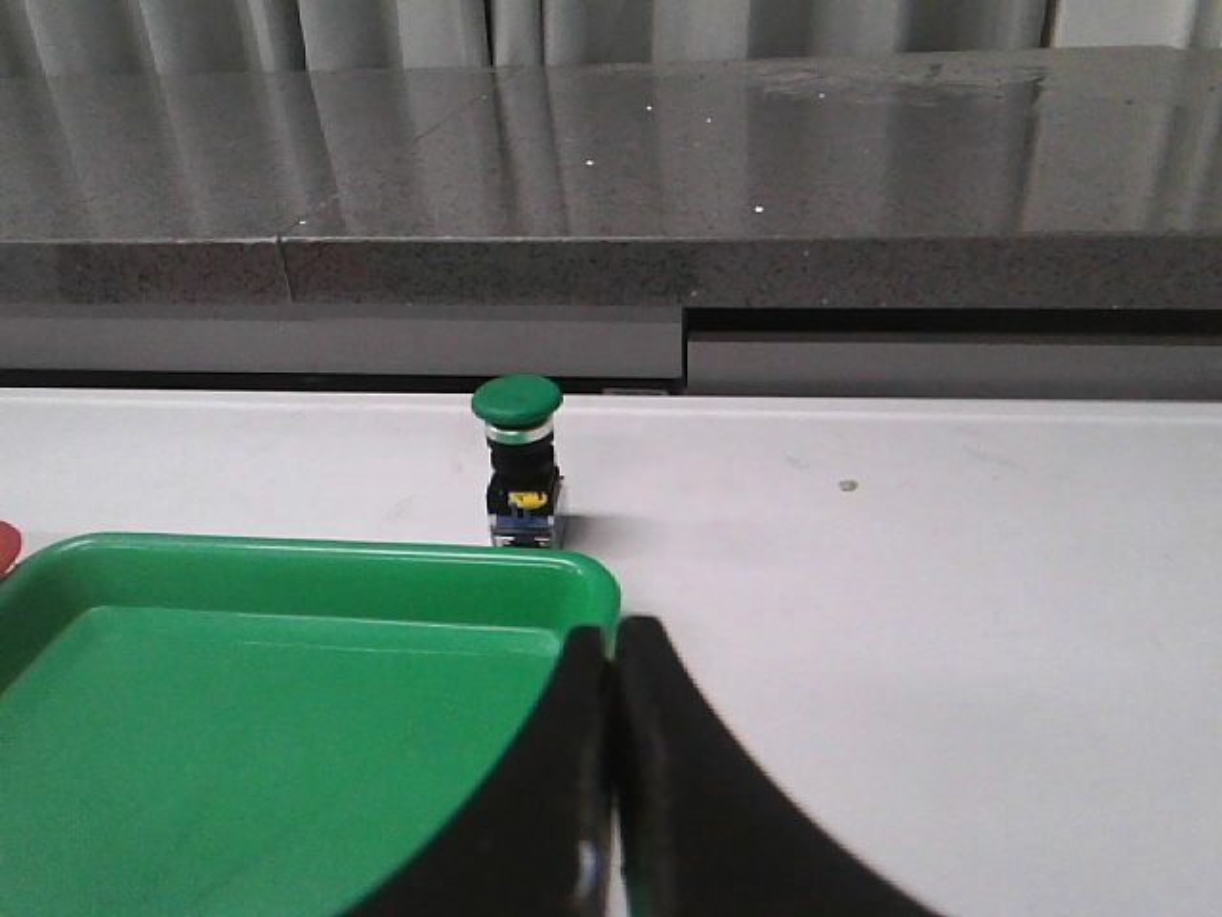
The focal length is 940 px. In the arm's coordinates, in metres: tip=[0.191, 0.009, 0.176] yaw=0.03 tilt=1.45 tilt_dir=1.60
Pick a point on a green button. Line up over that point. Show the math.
Green button: at (518, 453)
Where the gripper would land: below the picture
Offset right in the picture ~ -0.045 m
Offset up in the picture ~ 0.256 m
Picture right, in the arm's axes = (cos(yaw), sin(yaw)) = (cos(0.03), sin(0.03)) = (1.000, 0.030)
Picture up, in the arm's axes = (-sin(yaw), cos(yaw)) = (-0.030, 1.000)
Move = offset right * picture right + offset up * picture up = -0.045 * (1.000, 0.030) + 0.256 * (-0.030, 1.000) = (-0.053, 0.255) m
Goal = tip + move = (0.191, 0.009) + (-0.053, 0.255) = (0.138, 0.264) m
Distance to move = sqrt((-0.053)**2 + 0.255**2) = 0.260 m
Lined up already (within 0.02 m)? 0.260 >= 0.02, so no
